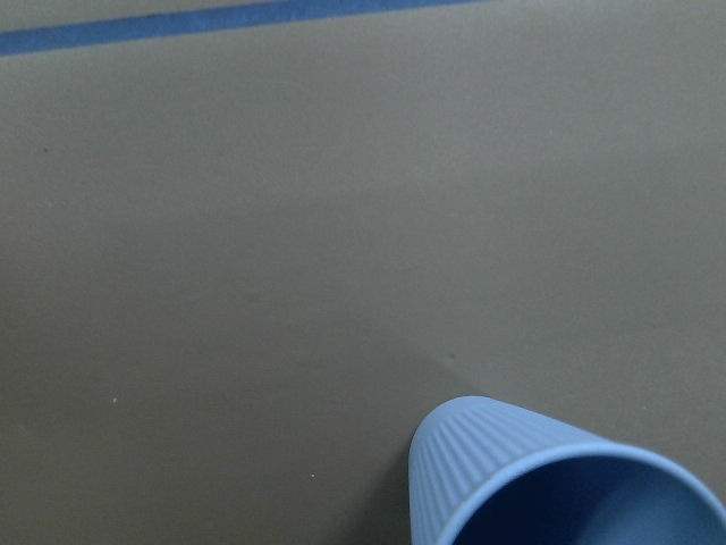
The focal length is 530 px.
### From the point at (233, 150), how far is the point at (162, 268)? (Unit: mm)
It comes to 58 mm.

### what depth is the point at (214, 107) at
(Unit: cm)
Maybe 22.4 cm.

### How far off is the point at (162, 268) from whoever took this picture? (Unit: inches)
The camera is 8.7 in from the point at (162, 268).

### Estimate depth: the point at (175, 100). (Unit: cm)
22.3 cm, roughly.

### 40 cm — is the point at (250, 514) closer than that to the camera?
Yes.

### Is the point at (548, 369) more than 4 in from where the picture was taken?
Yes.

